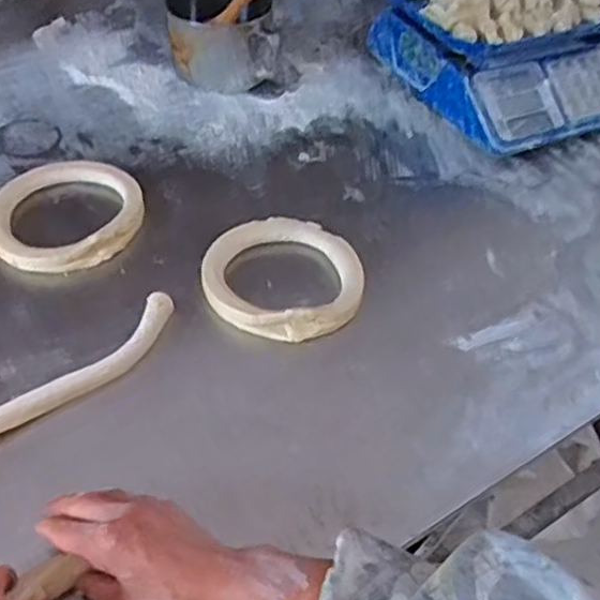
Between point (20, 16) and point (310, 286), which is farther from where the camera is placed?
point (20, 16)

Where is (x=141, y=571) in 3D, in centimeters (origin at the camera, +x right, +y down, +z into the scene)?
(-9.8, 16.8, 42.5)

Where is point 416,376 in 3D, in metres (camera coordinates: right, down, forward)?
(0.106, 0.071, 0.649)

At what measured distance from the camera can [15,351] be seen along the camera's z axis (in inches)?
25.40

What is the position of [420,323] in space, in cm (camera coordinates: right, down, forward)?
(11.8, 2.3, 69.9)

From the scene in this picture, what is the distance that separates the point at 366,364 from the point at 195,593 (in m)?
0.29

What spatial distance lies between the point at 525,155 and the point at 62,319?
0.59 m

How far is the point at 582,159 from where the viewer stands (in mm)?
898

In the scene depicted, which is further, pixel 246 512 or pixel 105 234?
pixel 105 234

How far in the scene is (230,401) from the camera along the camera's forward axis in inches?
24.41

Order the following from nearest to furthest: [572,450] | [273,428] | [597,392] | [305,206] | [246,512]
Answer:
[246,512], [273,428], [597,392], [305,206], [572,450]

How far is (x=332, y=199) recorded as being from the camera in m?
0.84

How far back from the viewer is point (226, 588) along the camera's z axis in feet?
1.37

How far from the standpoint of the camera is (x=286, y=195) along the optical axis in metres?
0.84

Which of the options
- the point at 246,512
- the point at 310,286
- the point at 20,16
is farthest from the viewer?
the point at 20,16

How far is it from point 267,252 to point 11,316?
0.26m

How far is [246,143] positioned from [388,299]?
1.013 feet

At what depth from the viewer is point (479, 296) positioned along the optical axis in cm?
73.2

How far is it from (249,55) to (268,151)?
0.15m

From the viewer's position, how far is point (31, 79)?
0.99m

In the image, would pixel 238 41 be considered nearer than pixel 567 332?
No

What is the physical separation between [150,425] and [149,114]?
486mm

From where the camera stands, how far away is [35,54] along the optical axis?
1044 millimetres
